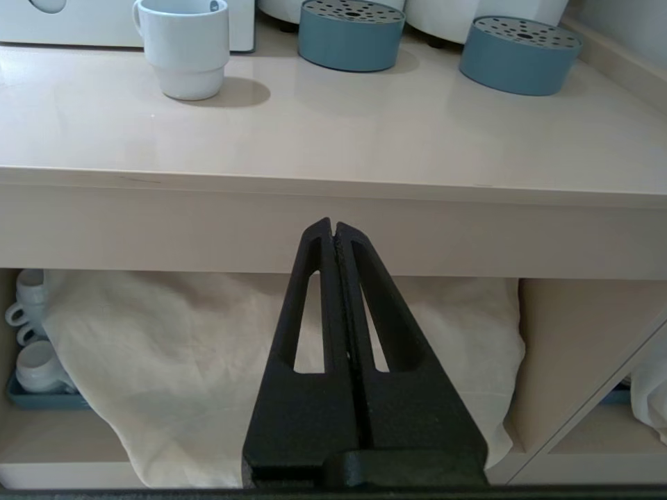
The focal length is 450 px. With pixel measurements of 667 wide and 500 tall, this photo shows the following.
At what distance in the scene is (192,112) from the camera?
0.387 m

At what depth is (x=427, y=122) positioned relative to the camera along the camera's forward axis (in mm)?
429

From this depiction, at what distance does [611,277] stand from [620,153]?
0.116 meters

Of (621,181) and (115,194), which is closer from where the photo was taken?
(115,194)

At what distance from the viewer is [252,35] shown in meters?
0.500

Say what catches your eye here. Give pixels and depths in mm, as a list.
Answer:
- beige counter [294,138]: 375 mm

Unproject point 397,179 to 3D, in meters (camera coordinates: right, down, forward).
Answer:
(0.048, -0.053, 0.347)

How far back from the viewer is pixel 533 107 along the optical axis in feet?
1.598

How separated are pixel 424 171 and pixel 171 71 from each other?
230mm

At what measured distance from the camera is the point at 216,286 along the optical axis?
0.621 metres

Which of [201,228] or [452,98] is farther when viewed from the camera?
[452,98]

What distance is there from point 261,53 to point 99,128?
237 millimetres

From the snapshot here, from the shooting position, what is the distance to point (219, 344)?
2.017 feet

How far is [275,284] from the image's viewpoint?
0.611 m

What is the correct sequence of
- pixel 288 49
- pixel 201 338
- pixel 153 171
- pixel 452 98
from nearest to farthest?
pixel 153 171 → pixel 452 98 → pixel 288 49 → pixel 201 338

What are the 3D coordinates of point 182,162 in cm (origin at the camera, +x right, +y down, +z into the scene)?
(-11.1, -6.5, 32.7)

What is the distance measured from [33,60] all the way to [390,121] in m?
0.360

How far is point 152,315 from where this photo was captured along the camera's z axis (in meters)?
0.608
